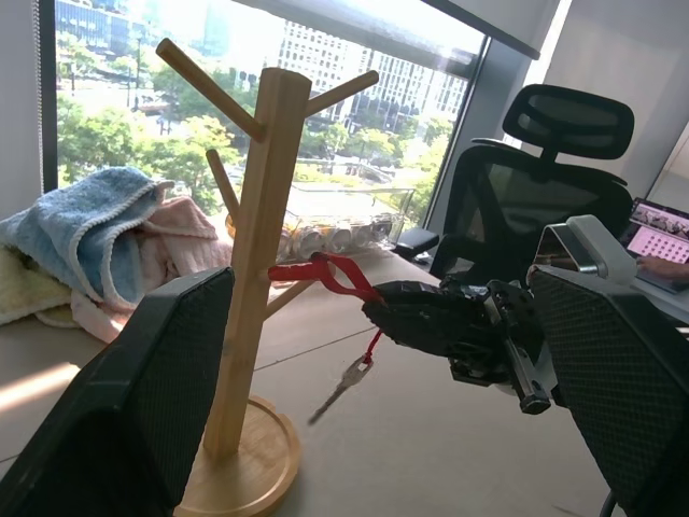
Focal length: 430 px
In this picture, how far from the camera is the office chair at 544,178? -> That's 45.1 inches.
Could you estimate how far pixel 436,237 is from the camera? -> Close to 41.5 inches.
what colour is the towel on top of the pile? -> The top towel is light blue.
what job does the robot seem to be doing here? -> It seems to be hanging a key on a wooden rack by its strap, or taking it off.
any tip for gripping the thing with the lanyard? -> Hold it by the strap loop.
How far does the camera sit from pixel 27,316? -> About 16.8 inches from the camera.
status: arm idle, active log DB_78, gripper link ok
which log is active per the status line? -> DB_78
